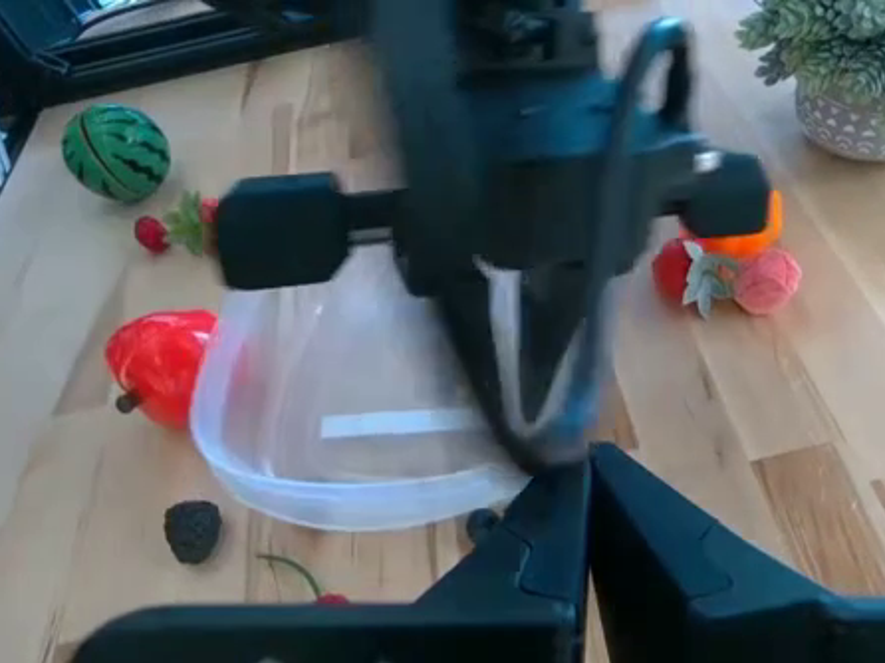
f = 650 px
- Please estimate the fingertips' distance from the dark berry located at (191,519). Report lengths in cm.
- 24.3 centimetres from the fingertips.
- From the wrist camera, does the red strawberry located at (151,231) show up left or right of the gripper?
- For the red strawberry located at (151,231), it's left.
- How far ahead of your fingertips is the red strawberry located at (151,231), counting only the way the gripper faces? Report lengths in cm.
- About 32.8 centimetres, forward only.
